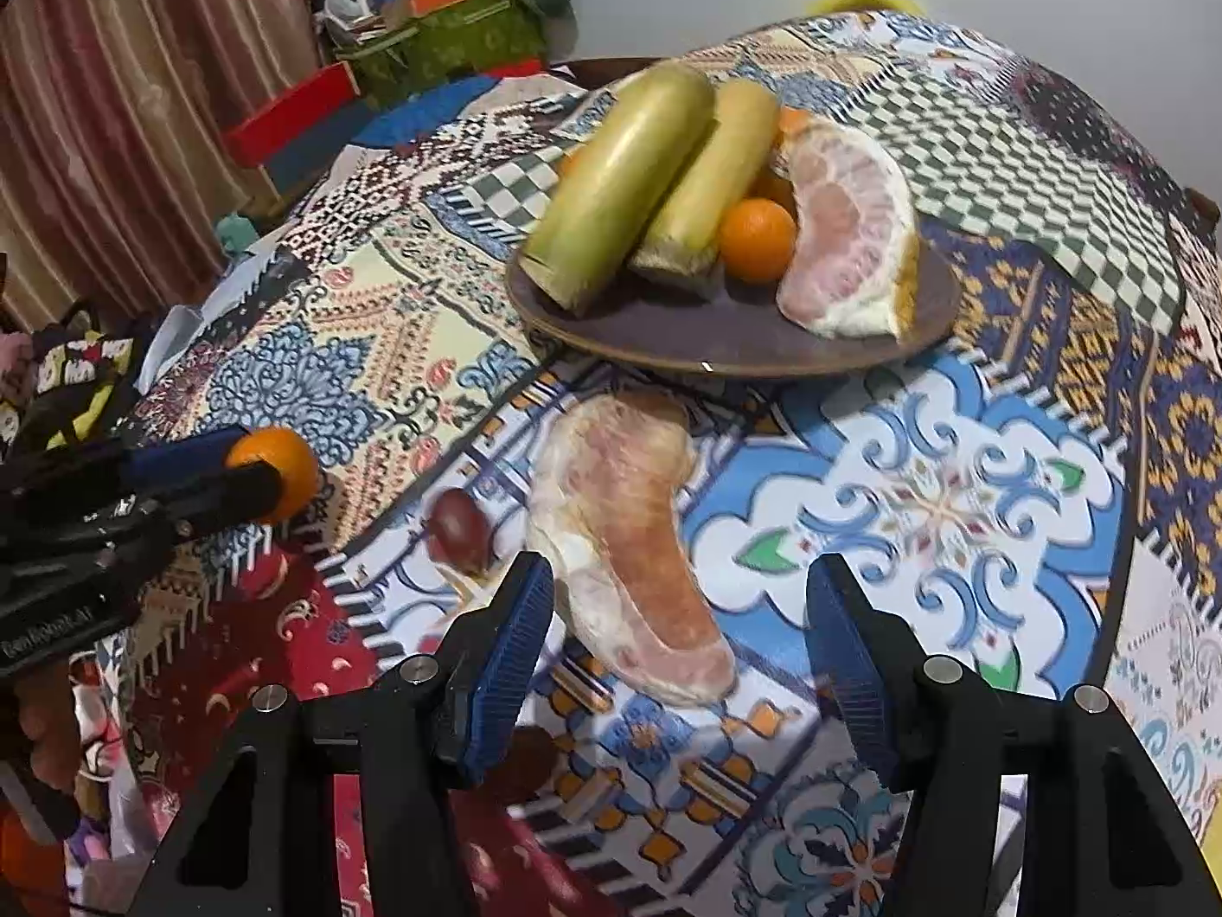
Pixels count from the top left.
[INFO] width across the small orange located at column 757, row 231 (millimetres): 29
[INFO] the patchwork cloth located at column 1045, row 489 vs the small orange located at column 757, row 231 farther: small orange
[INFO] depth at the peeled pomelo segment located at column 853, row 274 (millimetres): 186
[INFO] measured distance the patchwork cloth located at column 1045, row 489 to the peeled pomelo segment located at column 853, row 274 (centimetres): 10.3
